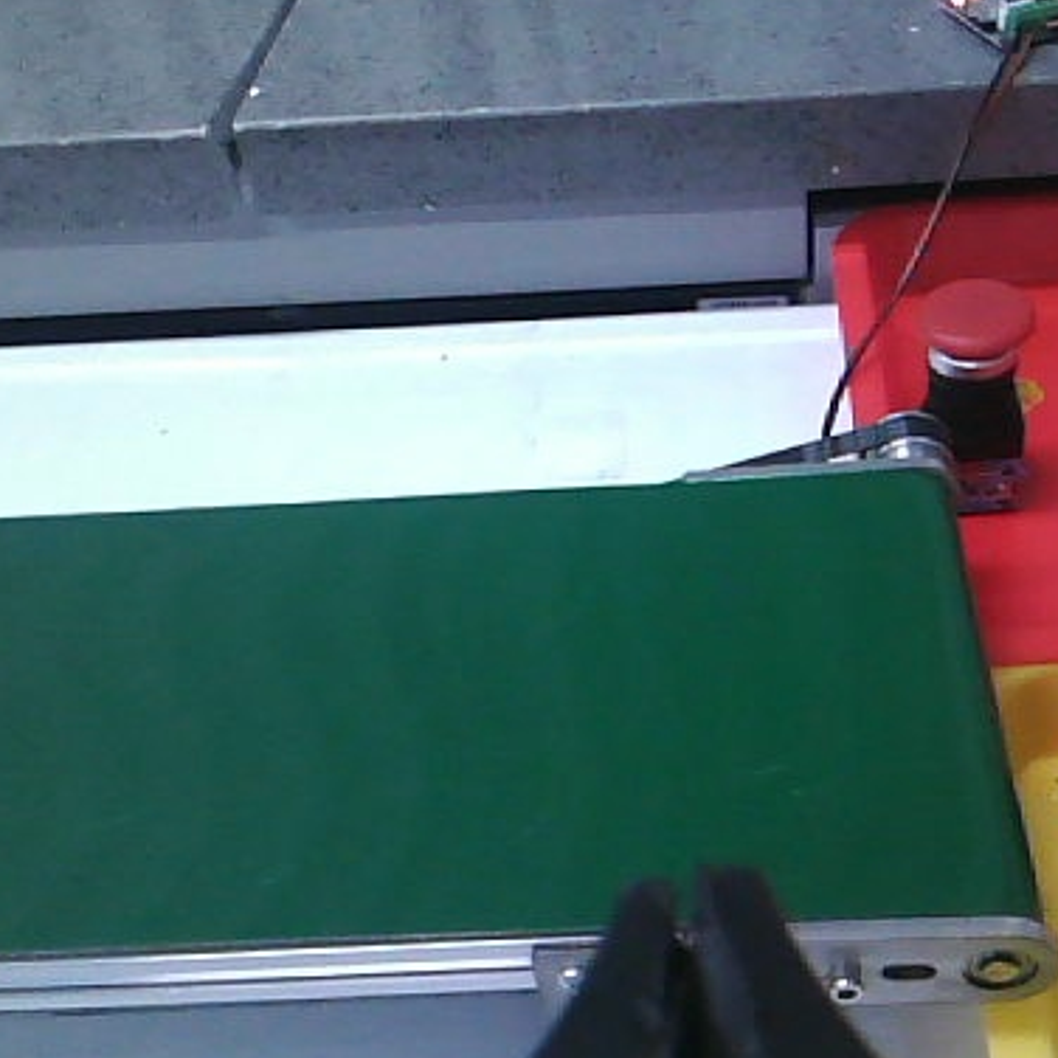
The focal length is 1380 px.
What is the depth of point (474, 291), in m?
0.595
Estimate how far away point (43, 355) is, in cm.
60.5
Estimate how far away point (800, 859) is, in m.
0.312
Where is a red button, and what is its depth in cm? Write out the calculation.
Pixel: (977, 322)
Edge pixels: (924, 319), (1034, 319)
Apparent size = 1034 - 924 = 110 px
True size: about 3.4 cm
Distance from the camera = focal length * true size / apparent size = 1380 * 3.4 / 110 = 42.7 cm
